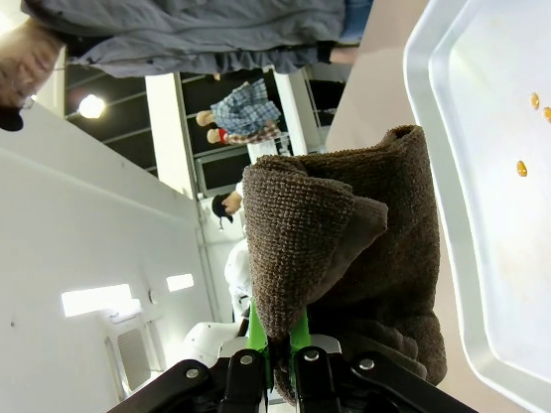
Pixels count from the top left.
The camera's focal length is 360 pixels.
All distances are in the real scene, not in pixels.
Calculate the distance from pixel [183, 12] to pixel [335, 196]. 0.569 m
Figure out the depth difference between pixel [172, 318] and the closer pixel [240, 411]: 3.890 m
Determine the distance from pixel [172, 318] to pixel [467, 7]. 4.231 m
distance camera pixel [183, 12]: 0.538 m
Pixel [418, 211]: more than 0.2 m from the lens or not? nope
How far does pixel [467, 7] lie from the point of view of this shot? 0.244 m
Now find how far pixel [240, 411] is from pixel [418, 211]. 0.095 m
